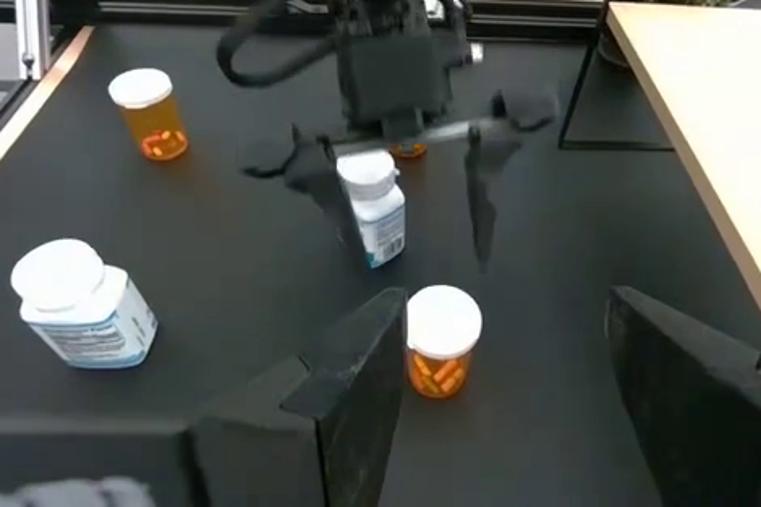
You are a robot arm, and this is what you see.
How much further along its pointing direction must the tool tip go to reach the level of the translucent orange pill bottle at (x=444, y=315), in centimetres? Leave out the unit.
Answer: 16.5
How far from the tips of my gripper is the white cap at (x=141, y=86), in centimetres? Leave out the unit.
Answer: 43.0
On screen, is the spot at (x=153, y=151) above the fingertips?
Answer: yes
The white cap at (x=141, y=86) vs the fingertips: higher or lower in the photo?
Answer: higher
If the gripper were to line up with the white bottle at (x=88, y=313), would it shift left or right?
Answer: left
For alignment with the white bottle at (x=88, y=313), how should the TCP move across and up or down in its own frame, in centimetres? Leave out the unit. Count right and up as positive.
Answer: -21.6, -9.6
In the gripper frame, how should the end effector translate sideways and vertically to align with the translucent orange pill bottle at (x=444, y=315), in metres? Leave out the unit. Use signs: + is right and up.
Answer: -0.017, -0.101
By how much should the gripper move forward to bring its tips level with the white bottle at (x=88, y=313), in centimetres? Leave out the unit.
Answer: 15.6
